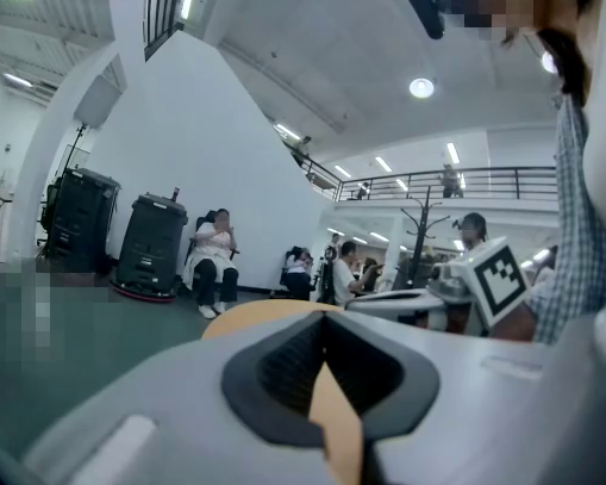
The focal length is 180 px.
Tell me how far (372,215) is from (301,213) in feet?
6.034

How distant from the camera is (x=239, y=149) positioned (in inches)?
87.58

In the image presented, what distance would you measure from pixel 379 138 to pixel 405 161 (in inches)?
41.42

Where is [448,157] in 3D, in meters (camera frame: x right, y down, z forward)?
(3.767, -2.129, 3.497)

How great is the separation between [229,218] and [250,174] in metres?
0.749

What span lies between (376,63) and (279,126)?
3229 mm

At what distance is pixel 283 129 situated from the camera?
483.3 centimetres

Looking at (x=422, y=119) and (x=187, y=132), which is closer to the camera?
(x=187, y=132)

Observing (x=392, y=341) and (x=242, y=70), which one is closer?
(x=392, y=341)

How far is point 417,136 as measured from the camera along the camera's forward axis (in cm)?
331.9

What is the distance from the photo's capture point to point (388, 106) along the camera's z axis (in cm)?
327.2

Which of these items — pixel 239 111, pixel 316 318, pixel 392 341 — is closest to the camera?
pixel 392 341

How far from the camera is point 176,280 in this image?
177.9cm

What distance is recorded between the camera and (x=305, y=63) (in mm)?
2931

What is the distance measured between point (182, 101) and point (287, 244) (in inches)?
99.65

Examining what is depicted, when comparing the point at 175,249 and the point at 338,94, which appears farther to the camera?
the point at 338,94

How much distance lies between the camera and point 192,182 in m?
1.917

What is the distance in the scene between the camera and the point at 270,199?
265.2 centimetres

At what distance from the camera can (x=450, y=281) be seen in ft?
0.491

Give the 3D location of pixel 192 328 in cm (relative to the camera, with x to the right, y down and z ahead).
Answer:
(-93.0, 73.5, 133.4)

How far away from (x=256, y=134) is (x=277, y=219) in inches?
53.30

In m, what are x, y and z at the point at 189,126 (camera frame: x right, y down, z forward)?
(-1.422, -1.383, 1.747)

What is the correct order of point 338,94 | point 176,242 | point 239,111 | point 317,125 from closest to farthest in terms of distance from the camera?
point 176,242 < point 239,111 < point 338,94 < point 317,125
